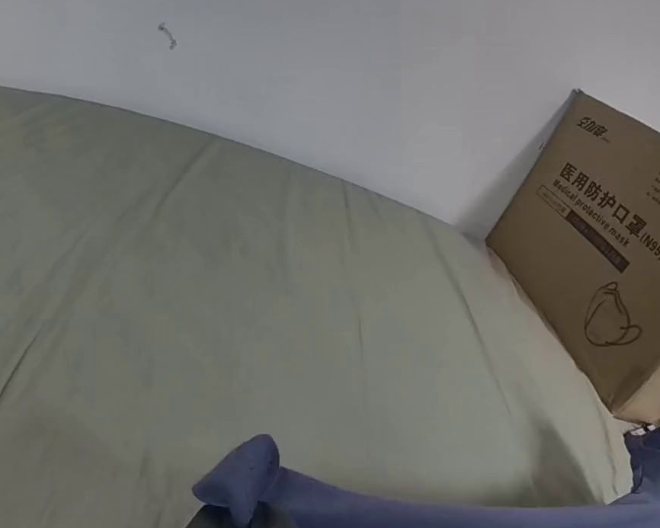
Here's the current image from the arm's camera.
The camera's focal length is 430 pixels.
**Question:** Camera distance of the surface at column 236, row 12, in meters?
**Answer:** 0.736 meters.

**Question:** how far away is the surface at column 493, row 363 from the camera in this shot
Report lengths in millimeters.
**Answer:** 584 millimeters.

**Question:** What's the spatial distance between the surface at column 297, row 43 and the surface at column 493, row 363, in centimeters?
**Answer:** 67.2 centimeters.

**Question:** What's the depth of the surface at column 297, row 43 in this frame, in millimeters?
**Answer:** 798 millimeters.

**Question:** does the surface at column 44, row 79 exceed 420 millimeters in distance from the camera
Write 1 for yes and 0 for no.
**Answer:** 1

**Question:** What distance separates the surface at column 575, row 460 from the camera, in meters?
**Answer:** 0.496 meters.

